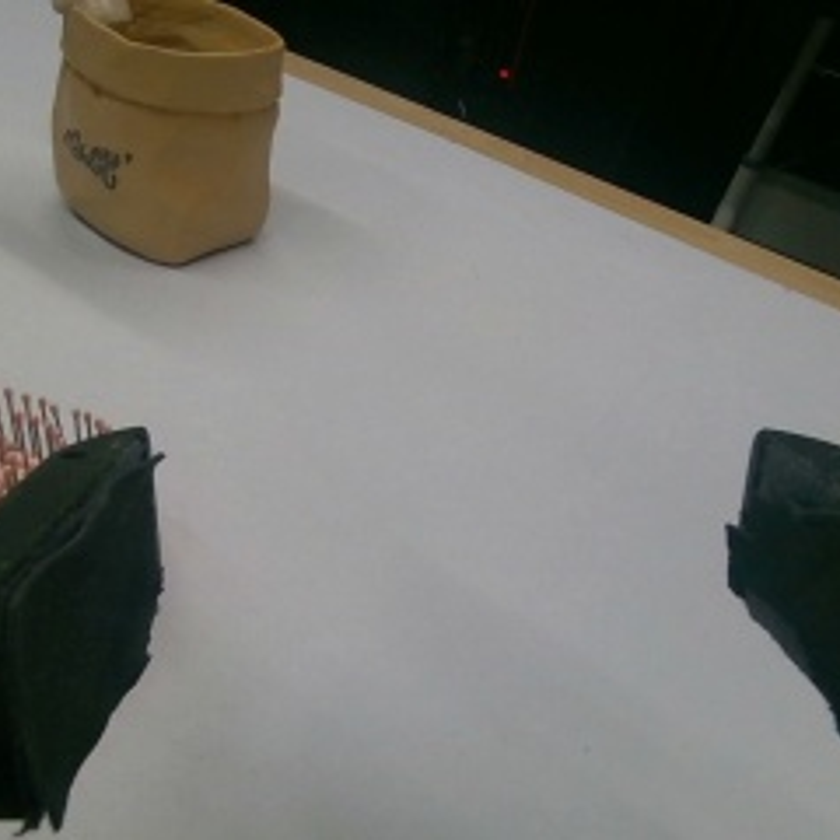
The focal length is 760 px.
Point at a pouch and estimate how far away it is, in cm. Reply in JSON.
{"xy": [166, 148], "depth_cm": 25.4}
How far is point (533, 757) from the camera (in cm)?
16.0
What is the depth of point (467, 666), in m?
0.174
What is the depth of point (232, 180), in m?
0.272
